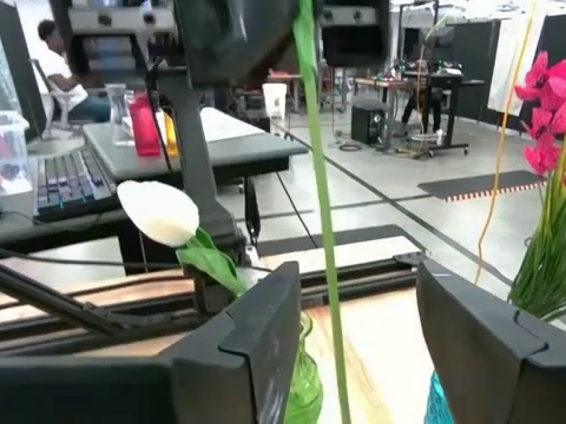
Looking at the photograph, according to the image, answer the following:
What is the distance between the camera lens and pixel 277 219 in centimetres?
295.3

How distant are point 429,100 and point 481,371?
195.91 inches

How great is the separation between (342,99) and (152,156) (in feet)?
16.76

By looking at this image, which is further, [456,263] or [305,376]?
[456,263]

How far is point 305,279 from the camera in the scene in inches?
25.06

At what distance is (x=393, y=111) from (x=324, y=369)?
4.77 metres

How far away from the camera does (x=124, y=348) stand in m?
0.53

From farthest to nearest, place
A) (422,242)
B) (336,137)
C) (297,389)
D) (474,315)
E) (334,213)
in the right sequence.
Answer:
(336,137), (334,213), (422,242), (297,389), (474,315)

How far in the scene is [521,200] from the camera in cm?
323.6

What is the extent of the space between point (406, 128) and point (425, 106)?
0.43 metres

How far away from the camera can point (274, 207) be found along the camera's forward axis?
3.15m

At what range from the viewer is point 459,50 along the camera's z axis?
504.0cm

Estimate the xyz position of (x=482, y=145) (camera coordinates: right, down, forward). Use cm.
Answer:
(269.2, -89.9, 485.8)

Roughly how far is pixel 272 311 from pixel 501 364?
0.137 feet

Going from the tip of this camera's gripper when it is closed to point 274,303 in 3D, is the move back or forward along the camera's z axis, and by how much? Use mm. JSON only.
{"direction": "back", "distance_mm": 30}

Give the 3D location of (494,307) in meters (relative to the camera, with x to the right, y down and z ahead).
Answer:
(0.041, 0.019, 0.070)

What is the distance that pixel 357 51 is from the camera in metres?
0.24

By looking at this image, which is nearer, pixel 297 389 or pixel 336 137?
pixel 297 389

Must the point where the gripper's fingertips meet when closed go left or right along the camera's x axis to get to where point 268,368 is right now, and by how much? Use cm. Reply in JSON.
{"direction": "left", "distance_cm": 2.5}

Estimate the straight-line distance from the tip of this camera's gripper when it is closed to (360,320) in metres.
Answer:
0.49

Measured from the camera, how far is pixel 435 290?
3.44 inches

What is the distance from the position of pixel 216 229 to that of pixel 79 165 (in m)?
0.62

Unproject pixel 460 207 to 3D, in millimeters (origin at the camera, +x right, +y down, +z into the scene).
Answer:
(1496, -35, 3062)

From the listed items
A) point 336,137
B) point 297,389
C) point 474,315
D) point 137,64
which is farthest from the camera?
point 336,137

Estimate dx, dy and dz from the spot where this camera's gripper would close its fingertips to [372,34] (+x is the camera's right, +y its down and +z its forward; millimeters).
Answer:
(34, -132, 129)

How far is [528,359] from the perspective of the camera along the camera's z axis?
0.176 ft
